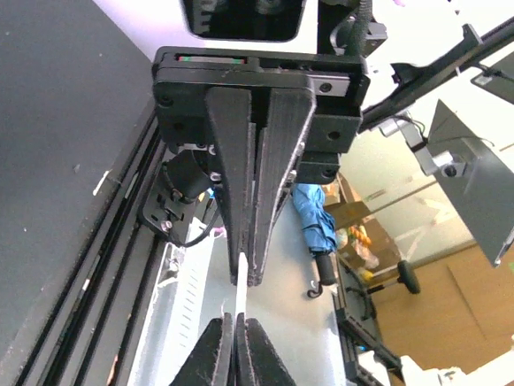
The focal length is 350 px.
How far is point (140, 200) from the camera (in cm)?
41.6
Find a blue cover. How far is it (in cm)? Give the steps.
Position in the image: (318, 223)
Edges: (301, 222), (328, 213)
Size in the image = √((328 − 301)² + (222 − 213)²) = 28 px
Real size ≈ 6.4 cm
Depth = focal length × real size / size in the image = 350 × 6.4 / 28 = 80.0 cm
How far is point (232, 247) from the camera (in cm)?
13.4
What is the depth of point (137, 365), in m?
0.315
